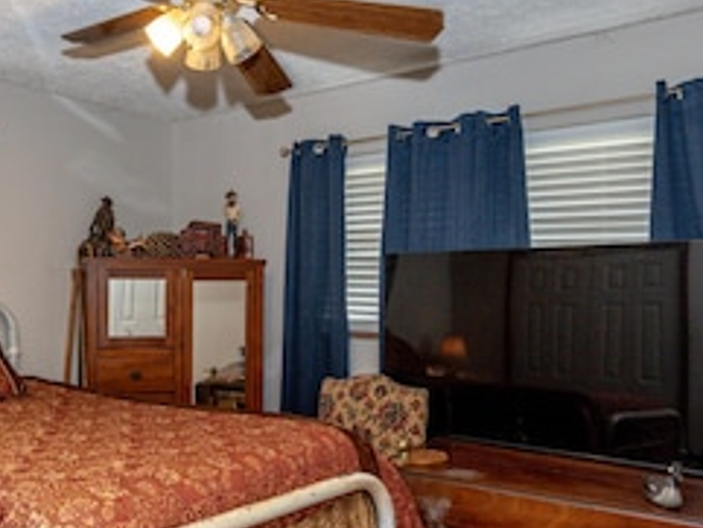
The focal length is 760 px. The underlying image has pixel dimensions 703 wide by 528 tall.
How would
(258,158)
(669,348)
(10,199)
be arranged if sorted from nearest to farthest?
(669,348) < (10,199) < (258,158)

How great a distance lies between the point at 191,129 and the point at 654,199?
2508mm

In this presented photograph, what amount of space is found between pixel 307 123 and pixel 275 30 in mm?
999

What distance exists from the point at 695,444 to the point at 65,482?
2219 mm

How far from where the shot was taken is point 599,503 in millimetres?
2736

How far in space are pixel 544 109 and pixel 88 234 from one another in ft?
7.55

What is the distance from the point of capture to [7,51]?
313 centimetres

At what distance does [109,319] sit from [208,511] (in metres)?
2.14

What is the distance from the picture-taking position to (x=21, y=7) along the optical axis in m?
2.67

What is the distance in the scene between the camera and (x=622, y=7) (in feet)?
10.7

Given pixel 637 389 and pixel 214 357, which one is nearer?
pixel 637 389

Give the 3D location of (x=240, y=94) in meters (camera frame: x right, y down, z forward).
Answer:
(-0.64, -0.93, 4.14)

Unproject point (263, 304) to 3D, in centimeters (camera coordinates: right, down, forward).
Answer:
(-51, 22, 411)

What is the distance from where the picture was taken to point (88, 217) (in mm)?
4003

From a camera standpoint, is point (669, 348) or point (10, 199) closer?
point (669, 348)

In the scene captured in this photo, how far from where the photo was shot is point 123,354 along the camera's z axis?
12.0 ft

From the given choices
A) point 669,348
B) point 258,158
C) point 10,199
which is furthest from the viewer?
point 258,158

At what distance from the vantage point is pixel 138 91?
389 centimetres

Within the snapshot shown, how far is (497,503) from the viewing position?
111 inches

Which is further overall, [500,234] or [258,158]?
[258,158]

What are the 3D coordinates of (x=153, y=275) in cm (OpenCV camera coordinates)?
(-104, 6, 377)

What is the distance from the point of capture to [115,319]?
3.68m

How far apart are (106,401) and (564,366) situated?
5.77 feet
